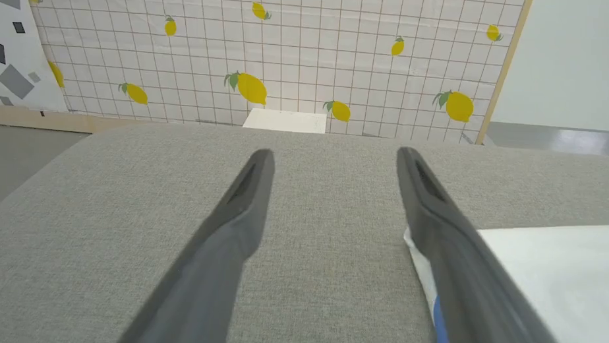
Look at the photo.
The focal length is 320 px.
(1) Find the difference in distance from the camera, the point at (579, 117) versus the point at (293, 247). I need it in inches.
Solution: about 31.1 inches
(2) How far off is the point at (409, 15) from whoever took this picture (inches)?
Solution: about 30.0 inches
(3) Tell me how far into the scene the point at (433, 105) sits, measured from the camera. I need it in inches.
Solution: about 35.5 inches
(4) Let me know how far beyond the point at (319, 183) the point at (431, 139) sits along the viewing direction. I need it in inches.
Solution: about 24.6 inches
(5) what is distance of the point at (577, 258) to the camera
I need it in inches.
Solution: about 10.1 inches
